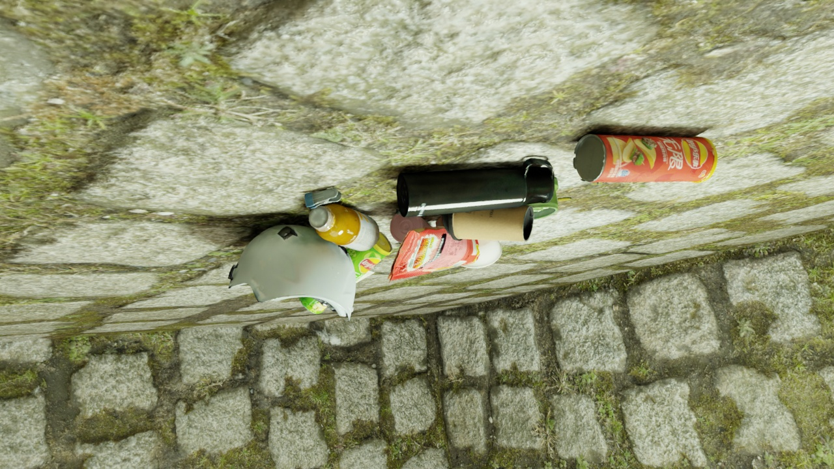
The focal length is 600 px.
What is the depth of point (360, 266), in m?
1.204
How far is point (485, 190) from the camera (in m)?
0.891
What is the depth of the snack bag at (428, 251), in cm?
114.2
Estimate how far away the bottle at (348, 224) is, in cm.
104.6
